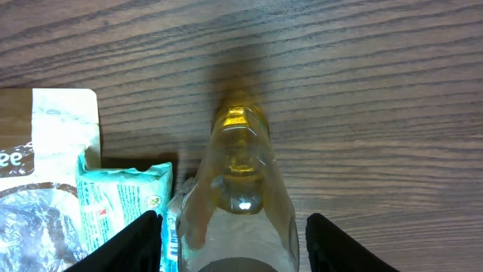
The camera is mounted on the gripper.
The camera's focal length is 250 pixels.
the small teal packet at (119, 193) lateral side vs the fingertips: left
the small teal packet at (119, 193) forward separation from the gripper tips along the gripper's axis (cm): 7.9
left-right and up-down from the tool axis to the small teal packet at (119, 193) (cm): 9.2 to the left, 4.7 down
